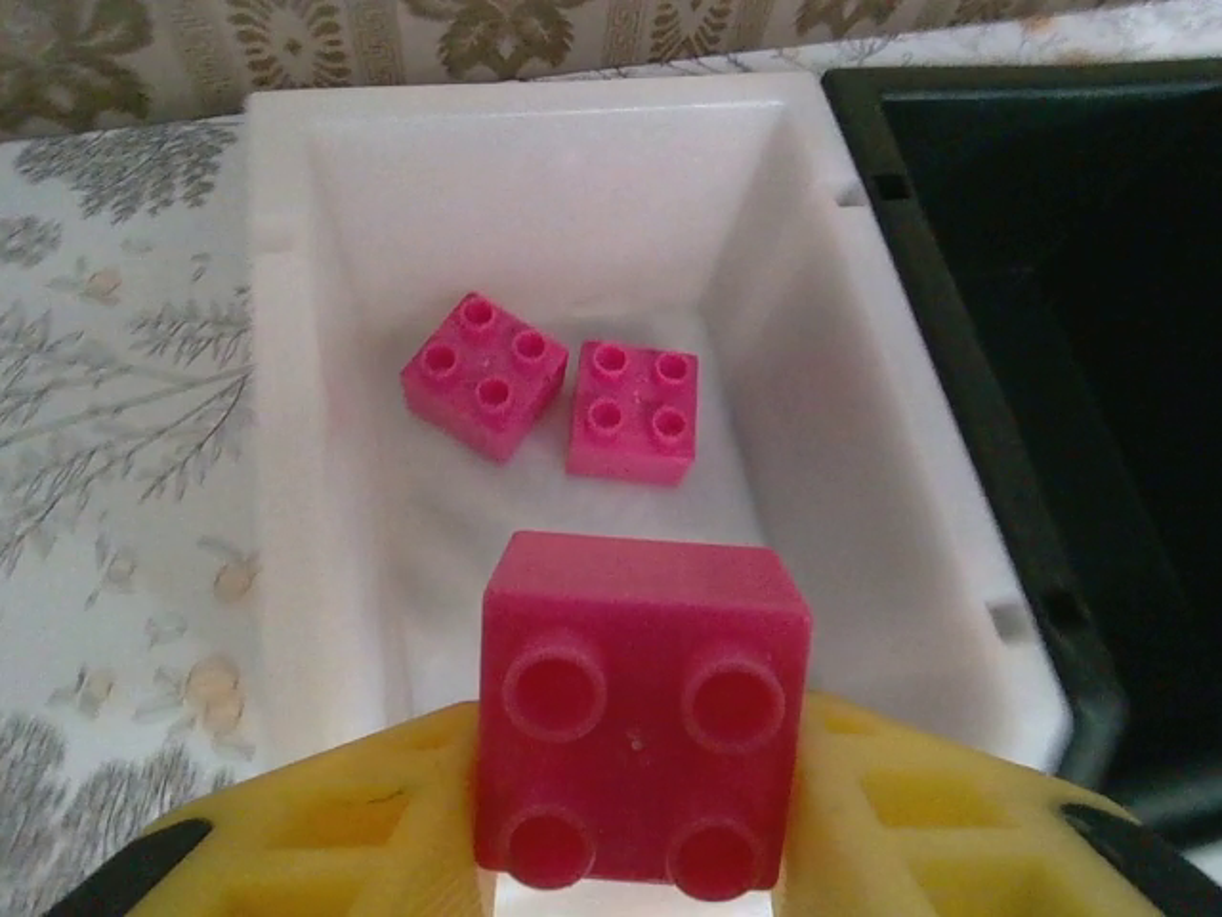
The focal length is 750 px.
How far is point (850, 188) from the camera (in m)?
0.154
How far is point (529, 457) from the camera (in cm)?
20.4
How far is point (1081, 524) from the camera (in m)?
0.218
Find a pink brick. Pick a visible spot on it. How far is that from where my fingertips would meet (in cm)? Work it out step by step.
Where the fingertips would meet: at (631, 732), depth ≈ 9.4 cm
Pink brick: at (646, 711), depth ≈ 7.1 cm
Ahead = object depth - fingertip depth = 7.1 - 9.4 = -2.3 cm
Right of the fingertips ≈ 0.1 cm
Down from the fingertips ≈ -1.0 cm
Total distance = sqrt(ahead^2 + right^2 + down^2) = sqrt((-2.3)^2 + 0.1^2 + (-1.0)^2) = 2.5 cm
